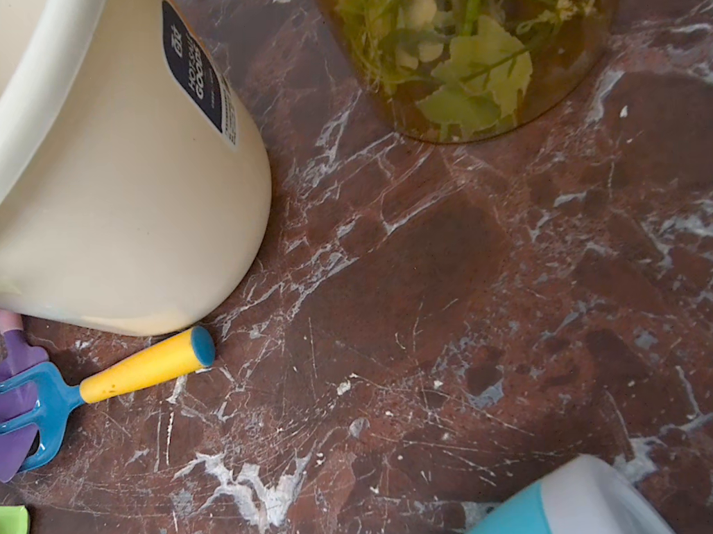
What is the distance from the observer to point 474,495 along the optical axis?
22.8 centimetres

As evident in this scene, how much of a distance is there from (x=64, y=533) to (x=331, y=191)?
0.292 metres

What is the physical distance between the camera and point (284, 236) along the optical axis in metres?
0.311

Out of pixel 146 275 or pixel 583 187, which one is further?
pixel 583 187

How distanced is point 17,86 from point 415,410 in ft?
0.704

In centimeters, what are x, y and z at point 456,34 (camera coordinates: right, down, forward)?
(4.1, -9.3, 22.3)

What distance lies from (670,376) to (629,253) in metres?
0.056

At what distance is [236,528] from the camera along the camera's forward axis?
10.13 inches

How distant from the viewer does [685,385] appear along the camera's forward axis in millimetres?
220

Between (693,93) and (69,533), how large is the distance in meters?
0.443

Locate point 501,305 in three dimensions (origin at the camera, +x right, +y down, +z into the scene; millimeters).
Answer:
(73, 20, 254)

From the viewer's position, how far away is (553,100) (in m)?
0.274

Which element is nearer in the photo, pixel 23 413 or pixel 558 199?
pixel 558 199

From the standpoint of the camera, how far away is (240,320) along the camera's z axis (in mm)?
302

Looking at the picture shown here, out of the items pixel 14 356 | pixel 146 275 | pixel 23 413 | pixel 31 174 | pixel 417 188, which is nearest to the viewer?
pixel 31 174

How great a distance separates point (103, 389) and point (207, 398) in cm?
7.7

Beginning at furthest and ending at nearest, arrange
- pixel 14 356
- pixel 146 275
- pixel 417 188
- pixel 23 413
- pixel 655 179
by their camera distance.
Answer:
pixel 14 356, pixel 23 413, pixel 417 188, pixel 655 179, pixel 146 275

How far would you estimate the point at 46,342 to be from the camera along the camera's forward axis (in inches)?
14.00

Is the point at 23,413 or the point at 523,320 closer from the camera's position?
the point at 523,320

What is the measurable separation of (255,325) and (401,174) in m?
0.127

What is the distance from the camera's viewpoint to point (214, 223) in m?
0.249

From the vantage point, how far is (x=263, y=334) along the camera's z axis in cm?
29.3

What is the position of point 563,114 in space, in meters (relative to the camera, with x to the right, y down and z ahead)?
(0.108, -0.075, 0.277)
